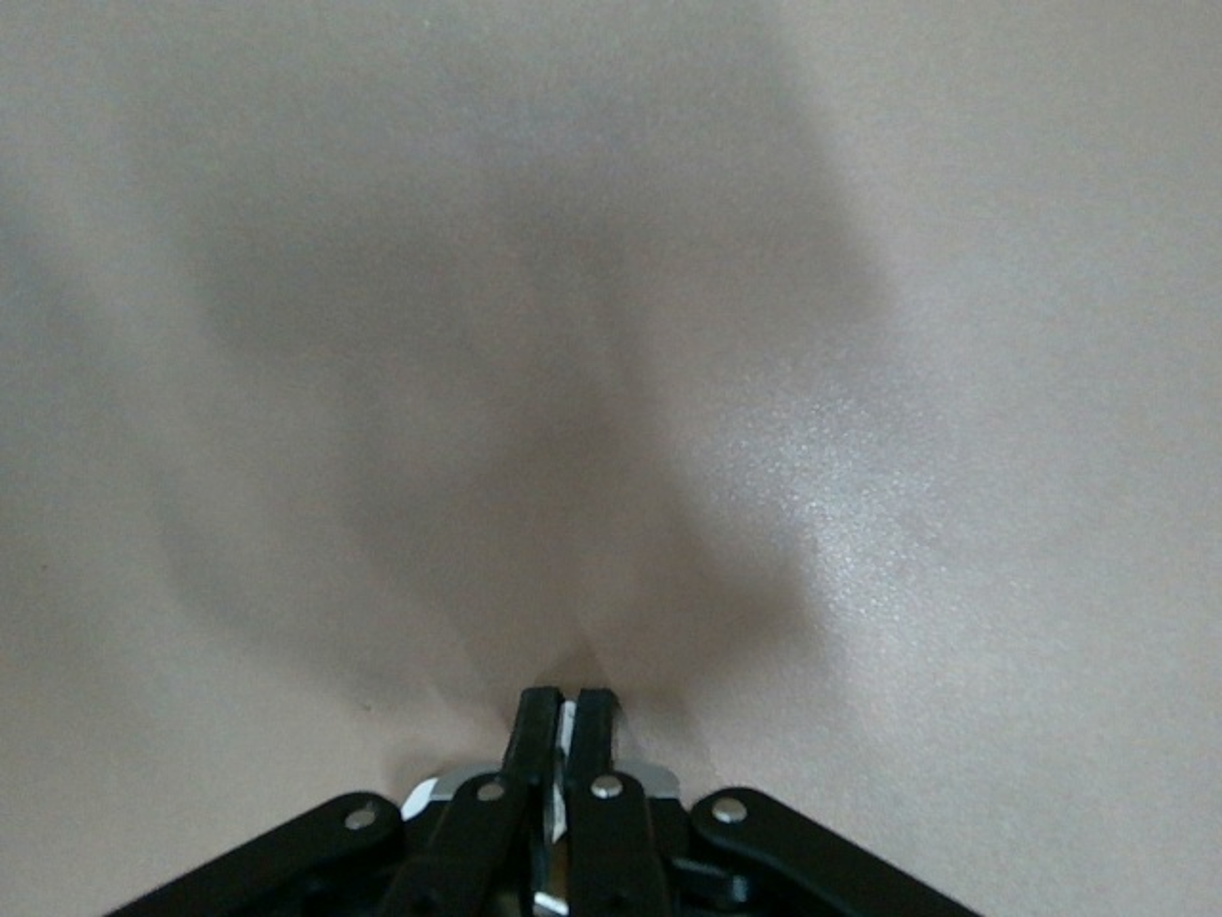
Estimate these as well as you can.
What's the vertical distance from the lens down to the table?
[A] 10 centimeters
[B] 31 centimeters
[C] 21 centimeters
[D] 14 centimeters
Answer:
[D]
